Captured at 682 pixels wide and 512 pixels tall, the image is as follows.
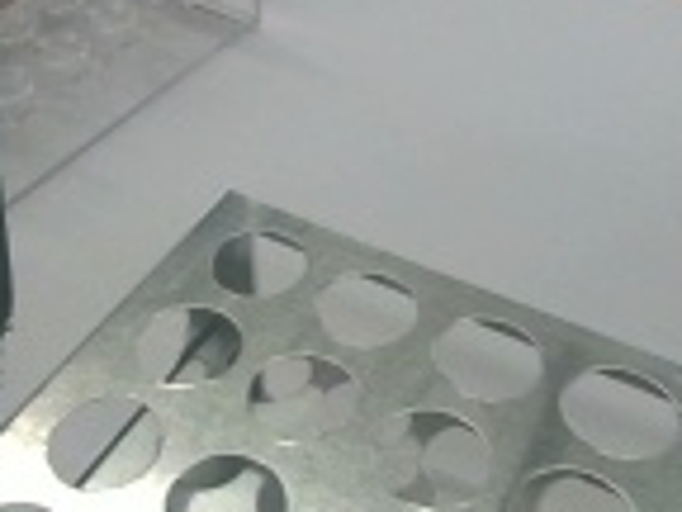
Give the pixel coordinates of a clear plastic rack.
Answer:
(63,35)

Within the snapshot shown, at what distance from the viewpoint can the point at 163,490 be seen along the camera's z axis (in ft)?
0.52

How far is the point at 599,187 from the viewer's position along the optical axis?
12.93 inches

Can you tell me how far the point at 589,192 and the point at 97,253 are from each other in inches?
6.02

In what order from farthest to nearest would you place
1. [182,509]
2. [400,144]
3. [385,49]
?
[385,49], [400,144], [182,509]

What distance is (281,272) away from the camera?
213 mm

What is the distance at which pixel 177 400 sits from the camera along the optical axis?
0.17 metres

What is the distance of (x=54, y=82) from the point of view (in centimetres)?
34.4

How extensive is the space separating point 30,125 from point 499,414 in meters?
0.22

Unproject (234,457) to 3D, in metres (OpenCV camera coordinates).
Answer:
(-0.017, 0.031, 0.165)

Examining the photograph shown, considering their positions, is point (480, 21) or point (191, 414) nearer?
point (191, 414)

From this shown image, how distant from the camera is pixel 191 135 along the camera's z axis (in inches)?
13.55

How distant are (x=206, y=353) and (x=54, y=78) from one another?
17.3cm

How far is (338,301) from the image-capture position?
0.20 metres

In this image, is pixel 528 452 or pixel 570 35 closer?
pixel 528 452

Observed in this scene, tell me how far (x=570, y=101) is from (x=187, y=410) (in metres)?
0.23

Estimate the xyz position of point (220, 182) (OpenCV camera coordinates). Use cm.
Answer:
(-3.9, -2.4, 32.7)

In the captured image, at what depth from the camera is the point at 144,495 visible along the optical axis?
159 millimetres
